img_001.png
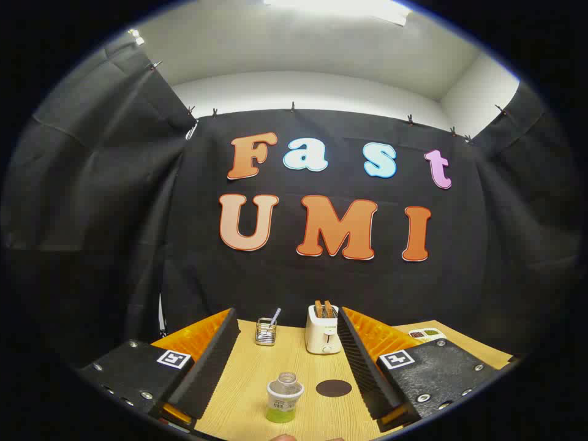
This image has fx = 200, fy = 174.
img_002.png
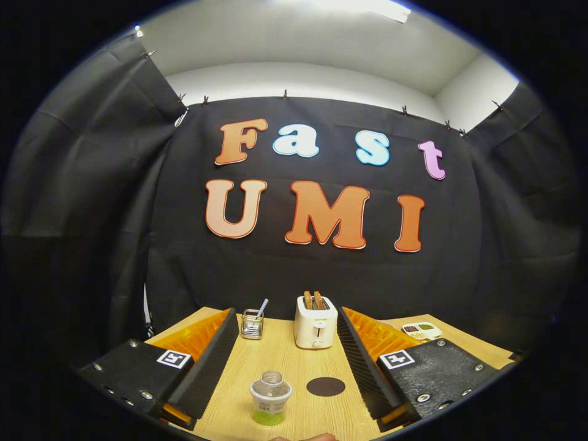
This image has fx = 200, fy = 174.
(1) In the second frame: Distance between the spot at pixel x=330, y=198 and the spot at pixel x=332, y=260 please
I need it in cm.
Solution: 30.6
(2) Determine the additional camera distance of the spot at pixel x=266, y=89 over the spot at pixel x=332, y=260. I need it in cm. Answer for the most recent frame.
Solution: 36.8
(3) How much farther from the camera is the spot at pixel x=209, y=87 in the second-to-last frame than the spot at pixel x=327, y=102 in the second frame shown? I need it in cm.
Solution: 33.6
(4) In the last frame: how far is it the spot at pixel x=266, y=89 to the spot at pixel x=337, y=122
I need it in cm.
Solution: 66.9
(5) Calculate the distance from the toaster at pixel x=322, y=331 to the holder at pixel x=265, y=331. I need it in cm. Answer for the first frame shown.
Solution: 21.0
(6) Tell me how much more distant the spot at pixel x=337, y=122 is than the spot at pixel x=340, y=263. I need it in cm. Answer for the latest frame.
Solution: 20.0
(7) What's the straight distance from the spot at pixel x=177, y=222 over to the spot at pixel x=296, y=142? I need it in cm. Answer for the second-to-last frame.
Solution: 83.4
